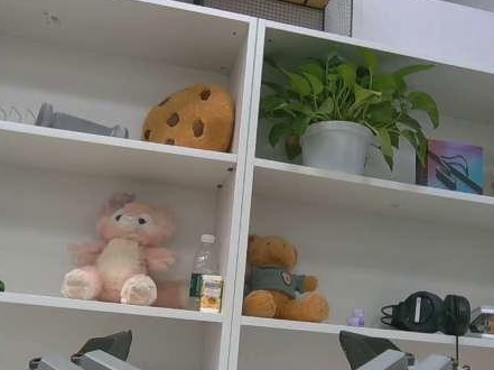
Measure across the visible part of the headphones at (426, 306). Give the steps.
Real size ≈ 9.4 cm
Edges: (423, 332), (428, 292)
Size in pixels = √((428 - 423)² + (332 - 292)²) = 40 px
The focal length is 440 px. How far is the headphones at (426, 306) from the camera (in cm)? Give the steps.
Distance = focal length × real size / size in pixels = 440 × 9.4 / 40 = 103.4 cm
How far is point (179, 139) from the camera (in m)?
1.04
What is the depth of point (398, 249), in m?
1.25
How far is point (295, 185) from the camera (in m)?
1.07
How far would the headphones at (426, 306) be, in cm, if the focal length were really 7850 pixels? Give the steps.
Distance = focal length × real size / size in pixels = 7850 × 9.4 / 40 = 1844.8 cm
